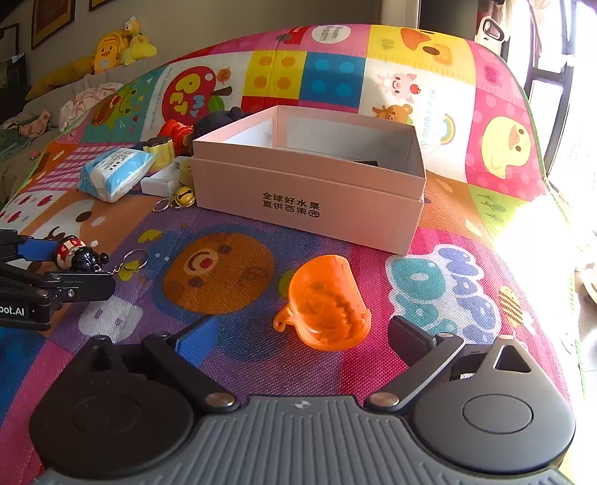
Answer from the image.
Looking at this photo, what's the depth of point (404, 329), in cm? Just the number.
10.9
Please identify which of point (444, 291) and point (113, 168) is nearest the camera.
point (444, 291)
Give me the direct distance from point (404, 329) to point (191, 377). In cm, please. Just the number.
8.6
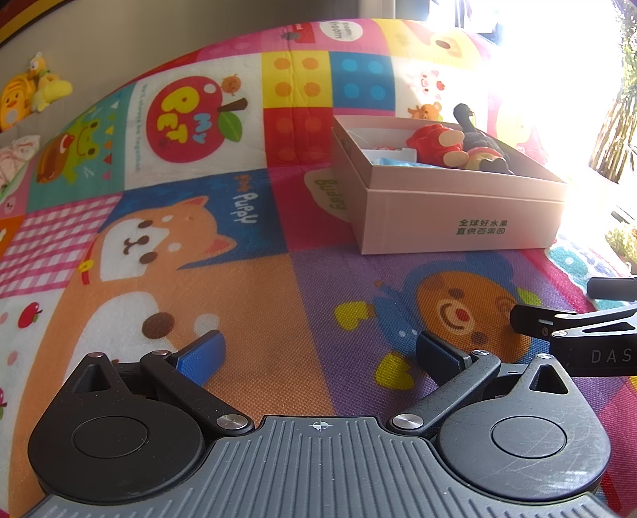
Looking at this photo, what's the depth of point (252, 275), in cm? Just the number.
20.0
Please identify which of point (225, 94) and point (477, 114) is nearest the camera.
point (225, 94)
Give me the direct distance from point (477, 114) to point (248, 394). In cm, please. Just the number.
54.3
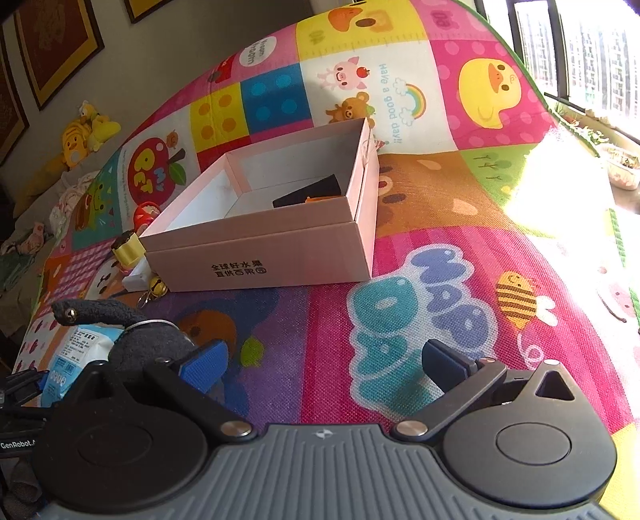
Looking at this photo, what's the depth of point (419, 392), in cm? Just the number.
13.7
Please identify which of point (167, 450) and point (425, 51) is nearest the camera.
point (167, 450)
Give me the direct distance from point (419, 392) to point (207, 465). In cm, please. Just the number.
11.9
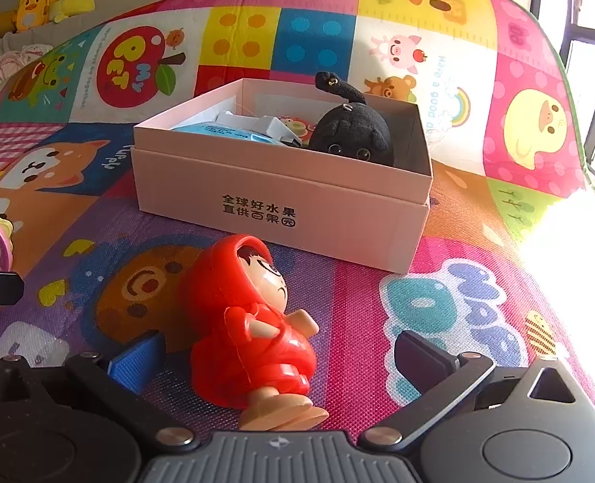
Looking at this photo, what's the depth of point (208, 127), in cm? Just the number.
23.8
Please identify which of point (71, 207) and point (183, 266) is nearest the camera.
point (183, 266)
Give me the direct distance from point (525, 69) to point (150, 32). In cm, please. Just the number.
53.5
